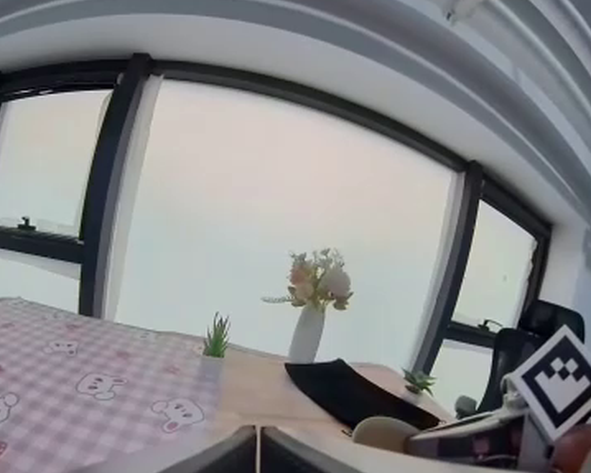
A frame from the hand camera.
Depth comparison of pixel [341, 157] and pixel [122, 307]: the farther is pixel [341, 157].
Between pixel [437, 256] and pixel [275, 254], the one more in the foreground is pixel [275, 254].
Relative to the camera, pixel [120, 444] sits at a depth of 8.0 in.
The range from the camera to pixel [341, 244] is 46.0 in.
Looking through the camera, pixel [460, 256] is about 48.2 in away.
